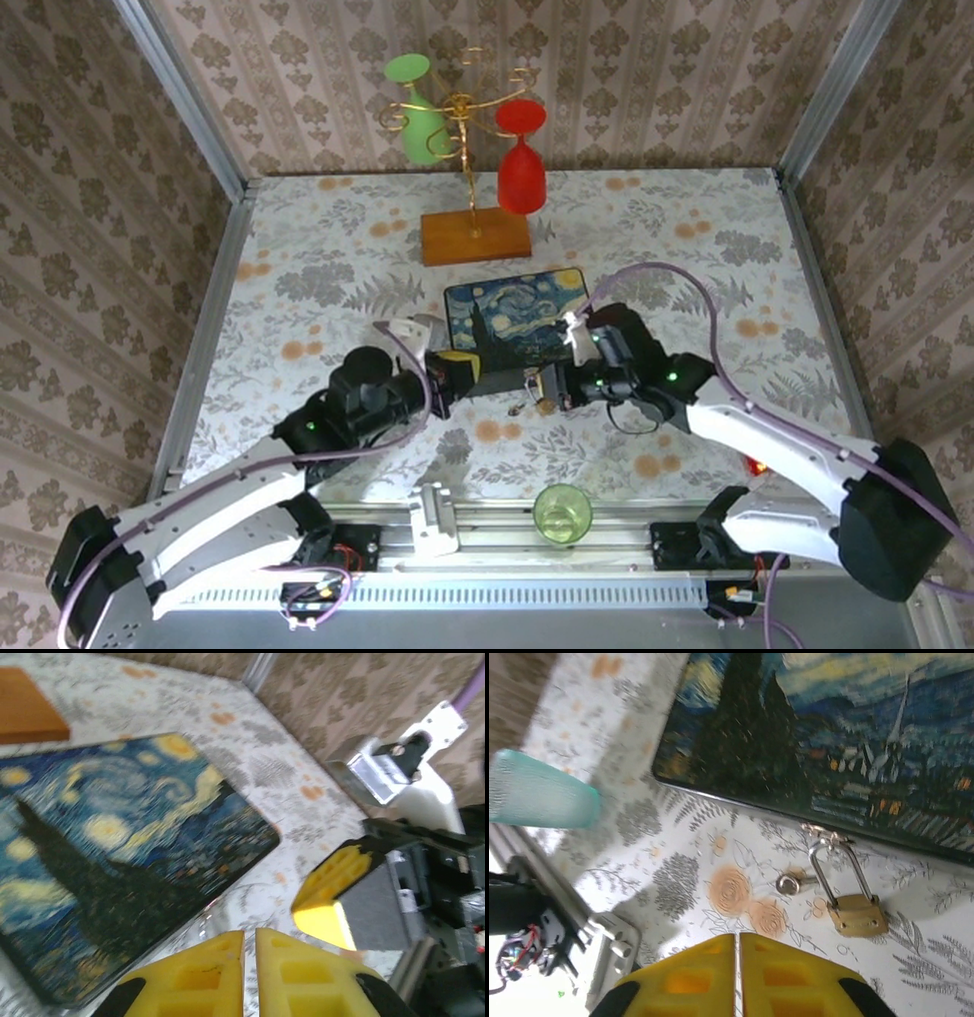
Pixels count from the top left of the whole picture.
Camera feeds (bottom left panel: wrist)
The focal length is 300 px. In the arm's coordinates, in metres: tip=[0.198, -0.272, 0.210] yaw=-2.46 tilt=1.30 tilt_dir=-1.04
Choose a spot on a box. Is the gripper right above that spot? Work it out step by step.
Box: pixel (27, 710)
Going straight down, the gripper lands at: (250, 943)
Offset right in the picture ≈ -0.206 m
Offset up in the picture ≈ 0.303 m
Picture right, in the arm's axes = (cos(yaw), sin(yaw)) = (cos(-2.46), sin(-2.46)) = (-0.777, -0.630)
Picture up, in the arm's axes = (-sin(yaw), cos(yaw)) = (0.630, -0.777)
Move = offset right · picture right + offset up · picture up = -0.206 · (-0.777, -0.630) + 0.303 · (0.630, -0.777) = (0.351, -0.106) m
Target = tip + move = (0.198, -0.272) + (0.351, -0.106) = (0.549, -0.378) m
Distance to move = √(0.351² + (-0.106)²) = 0.367 m
Lined up (within 0.02 m)? 0.367 ≥ 0.02, so no
